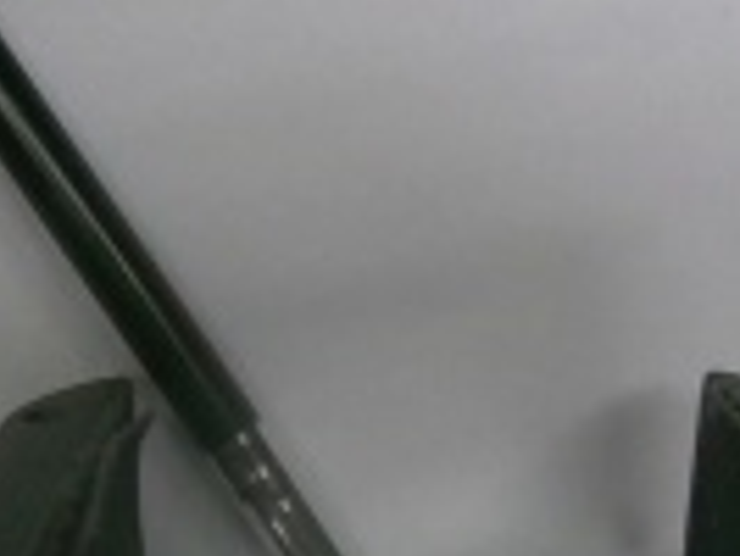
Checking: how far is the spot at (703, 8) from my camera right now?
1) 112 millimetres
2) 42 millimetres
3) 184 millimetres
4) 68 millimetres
1)
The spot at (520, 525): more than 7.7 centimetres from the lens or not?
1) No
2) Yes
2)
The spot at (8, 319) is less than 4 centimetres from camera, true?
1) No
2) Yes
1)
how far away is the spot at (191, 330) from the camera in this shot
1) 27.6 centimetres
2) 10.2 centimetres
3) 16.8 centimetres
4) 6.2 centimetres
2)
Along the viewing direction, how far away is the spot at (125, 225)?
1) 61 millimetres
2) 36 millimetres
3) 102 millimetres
3)
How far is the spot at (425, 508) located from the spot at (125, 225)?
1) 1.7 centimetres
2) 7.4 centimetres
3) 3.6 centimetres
3)
